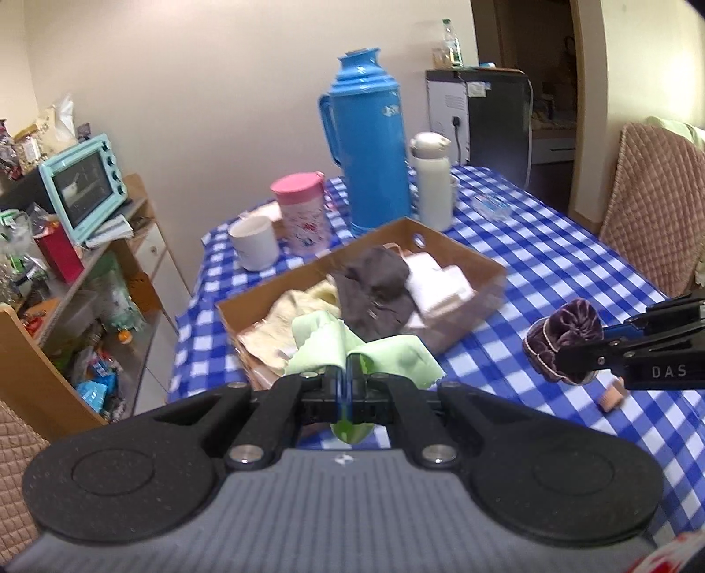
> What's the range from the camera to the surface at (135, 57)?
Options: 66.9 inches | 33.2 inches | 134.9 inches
33.2 inches
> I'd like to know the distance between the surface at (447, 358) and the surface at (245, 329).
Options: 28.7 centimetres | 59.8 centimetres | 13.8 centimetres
28.7 centimetres
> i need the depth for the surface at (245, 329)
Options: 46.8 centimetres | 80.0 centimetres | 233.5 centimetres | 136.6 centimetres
46.8 centimetres
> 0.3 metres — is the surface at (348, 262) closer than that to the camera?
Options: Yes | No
No
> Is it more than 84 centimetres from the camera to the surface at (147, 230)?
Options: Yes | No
Yes
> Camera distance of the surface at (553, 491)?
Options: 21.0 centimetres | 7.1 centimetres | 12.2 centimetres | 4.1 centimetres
4.1 centimetres
